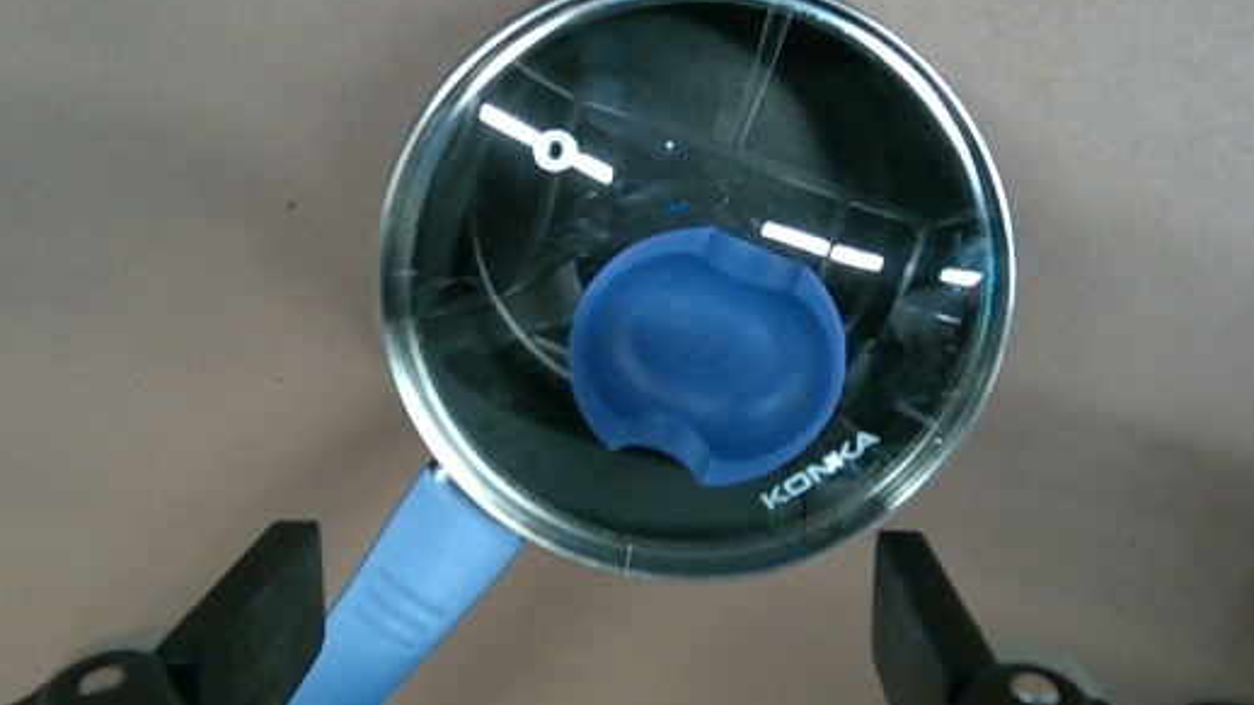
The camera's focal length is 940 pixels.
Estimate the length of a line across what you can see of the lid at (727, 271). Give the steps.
Actual size: about 17.2 cm
Edges: (383, 271), (1010, 271)
Size in the image = 1010 - 383 = 627 px
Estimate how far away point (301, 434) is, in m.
0.353
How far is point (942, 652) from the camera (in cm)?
11.6
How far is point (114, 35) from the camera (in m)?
0.320
